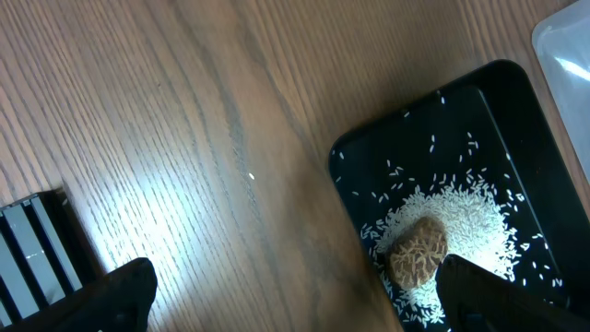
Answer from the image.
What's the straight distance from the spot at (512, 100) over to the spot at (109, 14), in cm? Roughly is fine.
roughly 35 cm

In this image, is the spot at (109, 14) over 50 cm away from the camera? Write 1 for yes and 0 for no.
0

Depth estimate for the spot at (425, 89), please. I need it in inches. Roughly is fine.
roughly 11 in

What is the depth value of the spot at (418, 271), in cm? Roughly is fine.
roughly 25 cm

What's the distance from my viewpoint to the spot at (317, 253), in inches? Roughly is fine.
roughly 10 in

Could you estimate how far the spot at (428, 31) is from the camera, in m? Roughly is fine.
roughly 0.28 m

